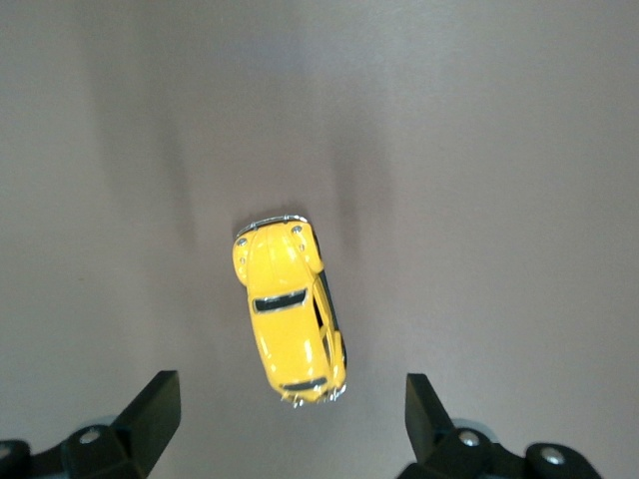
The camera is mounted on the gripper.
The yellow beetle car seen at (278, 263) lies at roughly 19.9 cm from the camera.
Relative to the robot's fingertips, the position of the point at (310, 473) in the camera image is lower.
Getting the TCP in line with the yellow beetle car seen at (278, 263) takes 1.1 cm left and 4.4 cm up.
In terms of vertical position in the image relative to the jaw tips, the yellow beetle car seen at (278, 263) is further up.
